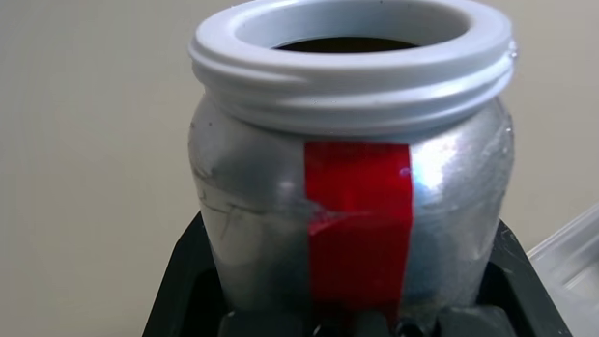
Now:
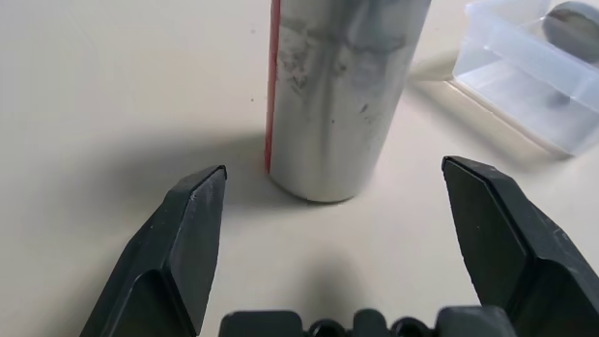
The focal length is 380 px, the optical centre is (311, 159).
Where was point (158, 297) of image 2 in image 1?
on the gripper
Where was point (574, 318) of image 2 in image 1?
on the gripper
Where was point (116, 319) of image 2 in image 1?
on the gripper
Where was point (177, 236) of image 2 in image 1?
on the gripper
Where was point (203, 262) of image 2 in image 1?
on the gripper
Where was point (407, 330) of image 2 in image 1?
on the gripper
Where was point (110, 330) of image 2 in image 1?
on the gripper
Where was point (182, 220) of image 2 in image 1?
on the gripper
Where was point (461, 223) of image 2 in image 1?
on the gripper
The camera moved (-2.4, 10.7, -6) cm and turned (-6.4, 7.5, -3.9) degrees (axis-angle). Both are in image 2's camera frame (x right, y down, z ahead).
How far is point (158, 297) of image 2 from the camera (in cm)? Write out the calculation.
In image 1: it moves with the camera, so can't triangulate
Estimated depth ≈ 7.8 cm
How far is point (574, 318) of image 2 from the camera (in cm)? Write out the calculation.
In image 1: it moves with the camera, so can't triangulate
Estimated depth ≈ 6.8 cm
